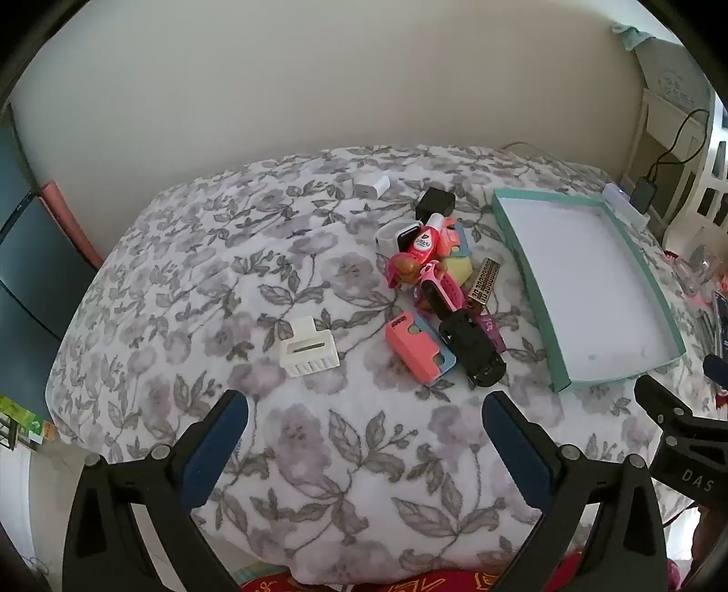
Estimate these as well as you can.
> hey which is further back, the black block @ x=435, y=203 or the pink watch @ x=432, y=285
the black block
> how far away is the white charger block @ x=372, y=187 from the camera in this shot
~0.387 m
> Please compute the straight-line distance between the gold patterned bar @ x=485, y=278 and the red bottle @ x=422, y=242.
~0.082 m
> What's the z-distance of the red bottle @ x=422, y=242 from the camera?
~0.305 m
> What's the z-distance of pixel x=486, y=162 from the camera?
~0.444 m
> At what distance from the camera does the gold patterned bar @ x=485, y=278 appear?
~0.272 m
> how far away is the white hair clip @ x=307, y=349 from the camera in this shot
~0.251 m
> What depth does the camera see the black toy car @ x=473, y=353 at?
~0.229 m
